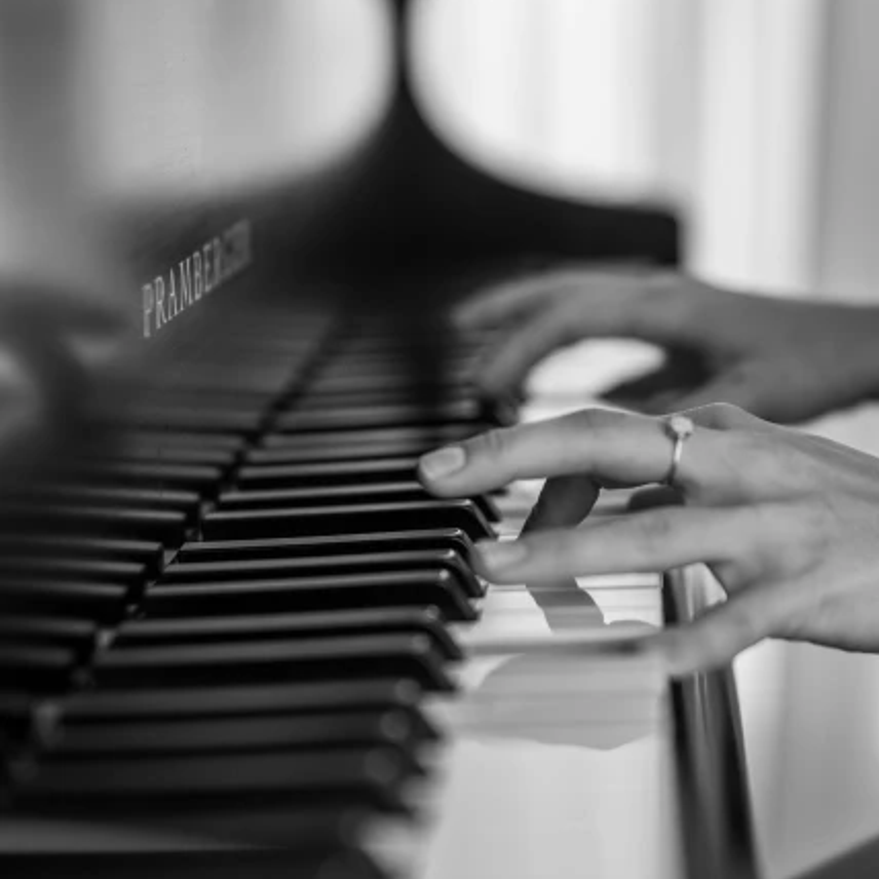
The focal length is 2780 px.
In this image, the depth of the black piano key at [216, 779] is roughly 67.3 cm.
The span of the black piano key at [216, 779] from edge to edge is 1.1 cm.
